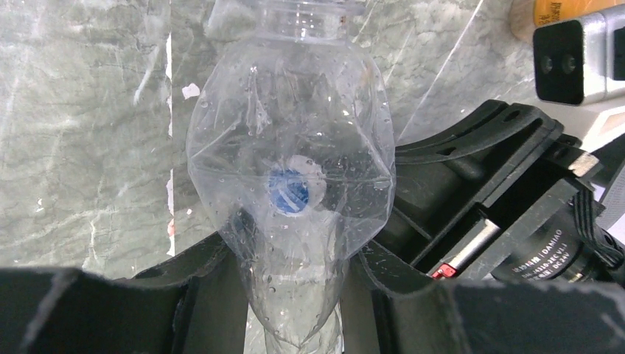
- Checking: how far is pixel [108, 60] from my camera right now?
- Around 117 millimeters.
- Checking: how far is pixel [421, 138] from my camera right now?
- Around 235 millimeters.
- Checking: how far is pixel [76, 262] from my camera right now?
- Around 143 millimeters.
